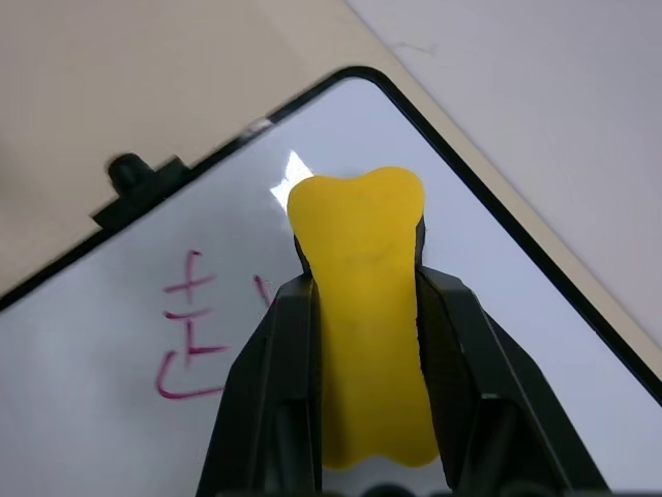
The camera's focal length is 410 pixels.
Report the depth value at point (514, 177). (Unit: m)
Close to 0.135 m.
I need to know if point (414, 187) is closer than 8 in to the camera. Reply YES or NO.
YES
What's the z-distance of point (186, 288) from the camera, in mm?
Its depth is about 121 mm.
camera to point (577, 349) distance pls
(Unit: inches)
Roughly 4.3 in from the viewpoint.
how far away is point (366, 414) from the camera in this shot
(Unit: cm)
It's about 8.6 cm away.
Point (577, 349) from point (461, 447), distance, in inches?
About 2.5 in.
